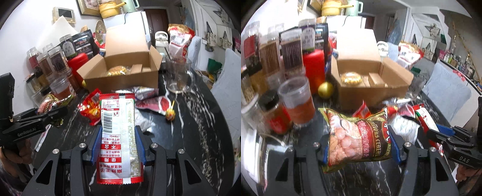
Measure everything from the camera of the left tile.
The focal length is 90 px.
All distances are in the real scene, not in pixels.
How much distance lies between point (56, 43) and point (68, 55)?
230mm

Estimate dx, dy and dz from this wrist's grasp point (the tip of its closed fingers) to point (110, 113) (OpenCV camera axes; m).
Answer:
(-0.013, -0.021, 0.000)

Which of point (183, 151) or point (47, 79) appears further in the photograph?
point (47, 79)

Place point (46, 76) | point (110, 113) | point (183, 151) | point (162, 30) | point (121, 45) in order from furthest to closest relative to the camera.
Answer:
point (162, 30)
point (121, 45)
point (46, 76)
point (110, 113)
point (183, 151)

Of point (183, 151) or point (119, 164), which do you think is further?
point (119, 164)

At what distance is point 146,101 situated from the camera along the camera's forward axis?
256mm

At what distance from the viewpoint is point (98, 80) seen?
0.272m

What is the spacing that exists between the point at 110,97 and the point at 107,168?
0.330ft

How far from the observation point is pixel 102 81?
27.5cm

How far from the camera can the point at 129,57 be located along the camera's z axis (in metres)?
0.427

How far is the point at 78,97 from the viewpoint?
373 mm

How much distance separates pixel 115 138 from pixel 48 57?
1.341 ft

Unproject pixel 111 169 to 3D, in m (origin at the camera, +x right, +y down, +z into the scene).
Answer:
(-0.009, 0.079, 0.090)

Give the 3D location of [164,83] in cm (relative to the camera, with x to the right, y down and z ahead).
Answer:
(17.7, -7.7, 32.1)

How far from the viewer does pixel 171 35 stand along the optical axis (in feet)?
0.974

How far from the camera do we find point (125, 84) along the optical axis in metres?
0.267

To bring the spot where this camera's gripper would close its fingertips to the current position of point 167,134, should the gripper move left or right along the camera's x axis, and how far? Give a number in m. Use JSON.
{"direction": "right", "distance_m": 0.109}

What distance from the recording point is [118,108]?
133 mm

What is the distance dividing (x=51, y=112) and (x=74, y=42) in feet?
1.438

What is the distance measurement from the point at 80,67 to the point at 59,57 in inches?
4.24

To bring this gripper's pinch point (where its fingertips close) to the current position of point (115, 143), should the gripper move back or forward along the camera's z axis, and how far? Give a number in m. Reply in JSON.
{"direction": "back", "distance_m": 0.021}

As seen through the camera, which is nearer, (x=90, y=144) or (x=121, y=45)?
(x=90, y=144)

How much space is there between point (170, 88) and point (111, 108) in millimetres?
237

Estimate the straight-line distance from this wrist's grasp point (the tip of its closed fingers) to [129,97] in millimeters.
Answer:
49

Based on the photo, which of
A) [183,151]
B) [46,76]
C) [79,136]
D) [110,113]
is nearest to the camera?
[183,151]

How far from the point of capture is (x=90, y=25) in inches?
27.69

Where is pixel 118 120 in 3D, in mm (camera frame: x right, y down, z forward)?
(0, 24, 125)
